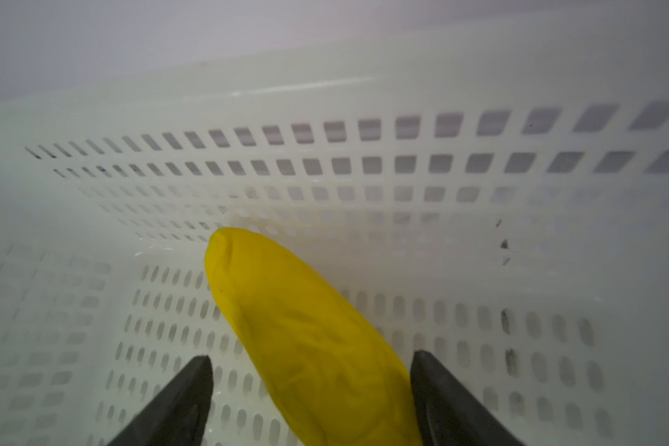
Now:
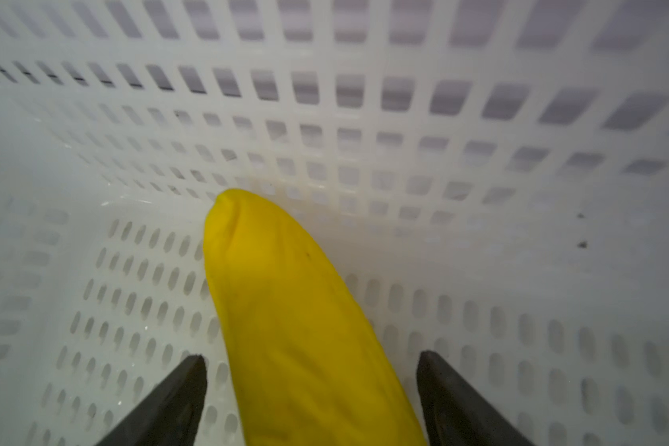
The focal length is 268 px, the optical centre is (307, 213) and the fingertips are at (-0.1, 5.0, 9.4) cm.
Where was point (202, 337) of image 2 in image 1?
[216, 351]
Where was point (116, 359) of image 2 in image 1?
[151, 376]
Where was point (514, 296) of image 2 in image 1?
[467, 290]
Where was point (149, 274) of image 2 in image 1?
[173, 305]
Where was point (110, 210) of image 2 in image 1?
[142, 258]
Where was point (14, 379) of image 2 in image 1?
[75, 399]
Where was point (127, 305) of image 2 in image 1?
[158, 332]
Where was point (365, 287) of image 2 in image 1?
[355, 299]
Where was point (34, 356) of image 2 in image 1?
[89, 380]
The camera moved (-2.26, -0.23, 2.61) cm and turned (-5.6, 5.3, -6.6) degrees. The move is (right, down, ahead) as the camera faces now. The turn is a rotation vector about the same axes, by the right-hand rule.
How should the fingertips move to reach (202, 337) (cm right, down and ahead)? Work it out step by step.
In image 1: (216, 351)
Lens distortion: small, but non-square pixels can throw off triangulation
Estimated depth ≈ 12.3 cm
Right of the camera ≈ -4.9 cm
Down from the camera ≈ 5.3 cm
Offset = (right, down, depth) - fingertips = (-4.9, 5.3, 12.3) - (-0.1, 5.0, 9.4) = (-4.8, 0.3, 2.9) cm
Would closing now pinch that exact spot? no
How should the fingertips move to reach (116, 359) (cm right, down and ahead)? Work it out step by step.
In image 1: (151, 376)
Lens distortion: small, but non-square pixels can throw off triangulation
Estimated depth ≈ 12.8 cm
Right of the camera ≈ -9.1 cm
Down from the camera ≈ 6.5 cm
Offset = (right, down, depth) - fingertips = (-9.1, 6.5, 12.8) - (-0.1, 5.0, 9.4) = (-9.0, 1.5, 3.4) cm
Would closing now pinch that exact spot? no
